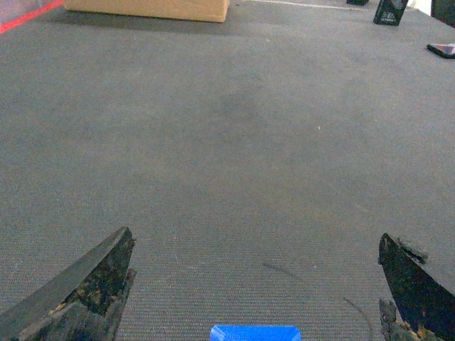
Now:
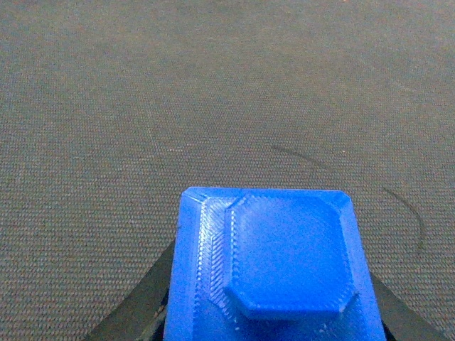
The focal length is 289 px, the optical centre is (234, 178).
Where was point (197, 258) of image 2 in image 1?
out of view
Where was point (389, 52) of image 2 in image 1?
[352, 177]
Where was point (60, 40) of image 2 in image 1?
[108, 171]
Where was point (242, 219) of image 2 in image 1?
out of view
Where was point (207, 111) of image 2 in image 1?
[216, 234]
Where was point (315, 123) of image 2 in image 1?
[294, 242]
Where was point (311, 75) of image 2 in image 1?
[292, 200]
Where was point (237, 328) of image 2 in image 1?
out of view
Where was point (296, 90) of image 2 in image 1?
[281, 213]
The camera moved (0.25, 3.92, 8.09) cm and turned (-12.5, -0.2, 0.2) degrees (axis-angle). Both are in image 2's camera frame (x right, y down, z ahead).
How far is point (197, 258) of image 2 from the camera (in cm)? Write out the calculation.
Same point in image 1: out of view, so can't triangulate
Estimated depth ≈ 6.4 cm
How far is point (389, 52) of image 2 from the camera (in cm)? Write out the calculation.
Same point in image 1: (352, 177)
Lens distortion: small
Without the rotation = (352, 177) rotated by (12.5, 0.2, -0.2) degrees = (356, 112)
Disparity in y = 112 − 52 = 60 px
Pixels from centre = 112 − 178 = -66 px
Depth = (focal length × move down − pixels from centre × move ahead) ÷ disparity = (289 × 3.92 − (-66) × 8.09) ÷ 60 = (1132.88 − (-533.94)) ÷ 60 = 1666.82 ÷ 60 = 27.8 cm
